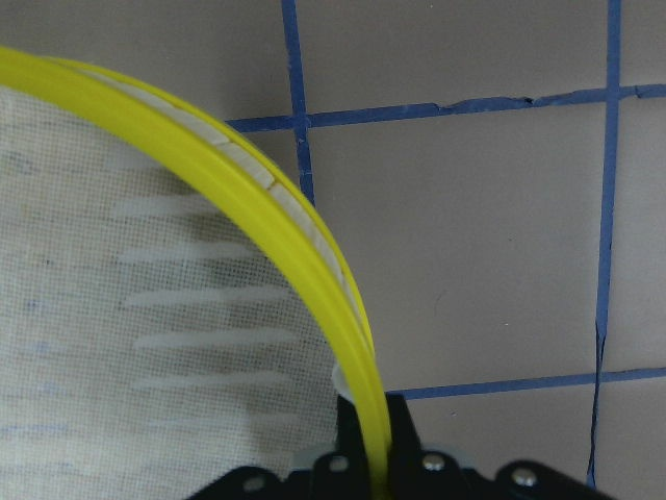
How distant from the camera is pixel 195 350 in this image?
14.7cm

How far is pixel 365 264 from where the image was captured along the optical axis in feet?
1.299

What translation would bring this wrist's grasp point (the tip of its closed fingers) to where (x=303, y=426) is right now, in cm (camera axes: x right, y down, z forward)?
(-2.2, -0.3, -0.9)

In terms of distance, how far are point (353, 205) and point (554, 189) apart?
0.160m

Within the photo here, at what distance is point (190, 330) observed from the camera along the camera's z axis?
0.145 meters

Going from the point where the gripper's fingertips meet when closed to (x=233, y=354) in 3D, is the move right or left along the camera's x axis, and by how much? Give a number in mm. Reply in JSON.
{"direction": "left", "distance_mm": 43}

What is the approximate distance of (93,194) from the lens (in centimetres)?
13.5

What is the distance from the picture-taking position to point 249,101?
1.194 ft

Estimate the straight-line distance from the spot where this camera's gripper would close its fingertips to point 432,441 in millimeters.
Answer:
310

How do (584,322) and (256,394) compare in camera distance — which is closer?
(256,394)

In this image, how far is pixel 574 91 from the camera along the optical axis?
367mm

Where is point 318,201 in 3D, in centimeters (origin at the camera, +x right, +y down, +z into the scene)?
(-1.3, -3.8, 38.3)

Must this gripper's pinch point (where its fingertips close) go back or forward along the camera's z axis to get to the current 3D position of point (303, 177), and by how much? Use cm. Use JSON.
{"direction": "forward", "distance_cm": 21.8}

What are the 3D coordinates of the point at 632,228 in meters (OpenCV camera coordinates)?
(0.242, -0.017, 0.394)

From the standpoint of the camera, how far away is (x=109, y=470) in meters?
0.156

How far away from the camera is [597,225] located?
15.44 inches

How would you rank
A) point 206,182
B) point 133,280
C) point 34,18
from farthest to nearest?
1. point 34,18
2. point 133,280
3. point 206,182

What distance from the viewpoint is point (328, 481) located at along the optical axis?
0.108 meters

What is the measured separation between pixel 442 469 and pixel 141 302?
9.5 centimetres

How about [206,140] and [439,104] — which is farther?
[439,104]

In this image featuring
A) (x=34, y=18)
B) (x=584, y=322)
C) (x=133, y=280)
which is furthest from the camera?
(x=584, y=322)

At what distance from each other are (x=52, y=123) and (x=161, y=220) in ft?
0.123

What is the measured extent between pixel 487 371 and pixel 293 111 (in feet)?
0.893

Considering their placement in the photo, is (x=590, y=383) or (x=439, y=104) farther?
(x=590, y=383)

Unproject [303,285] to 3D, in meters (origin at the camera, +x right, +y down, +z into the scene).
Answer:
(-0.007, 0.008, 0.109)

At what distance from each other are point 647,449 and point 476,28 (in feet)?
1.324

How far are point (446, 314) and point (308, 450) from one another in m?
0.276
